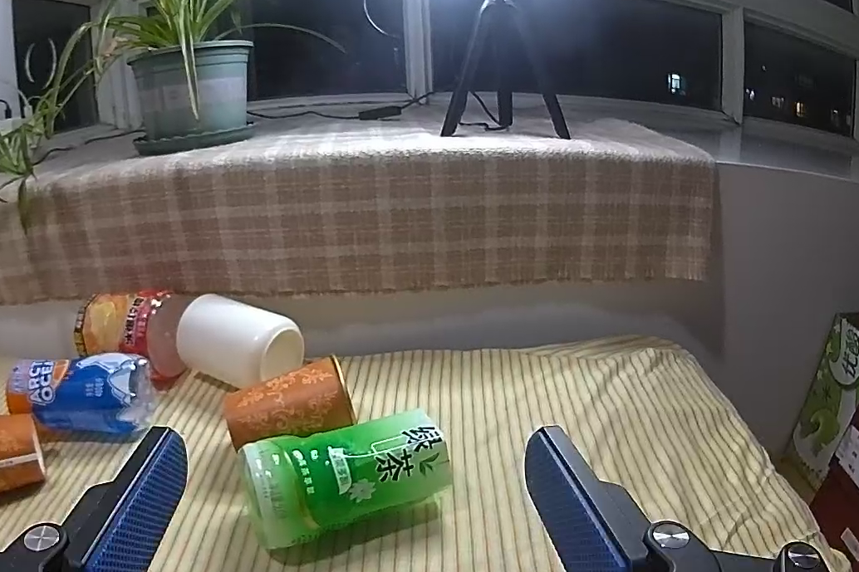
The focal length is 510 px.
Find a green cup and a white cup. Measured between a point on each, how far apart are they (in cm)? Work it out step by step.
Green cup: at (308, 487), depth ≈ 25.7 cm
White cup: at (239, 344), depth ≈ 40.0 cm
Gap across the image ≈ 9.2 cm
Depth gap = 40.0 − 25.7 = 14.3 cm
Distance = √(gap across the image² + depth gap²) = √(9.2² + 14.3²) = 17.0 cm
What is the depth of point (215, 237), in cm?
45.4
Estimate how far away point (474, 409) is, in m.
0.393
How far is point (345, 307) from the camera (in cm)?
48.0
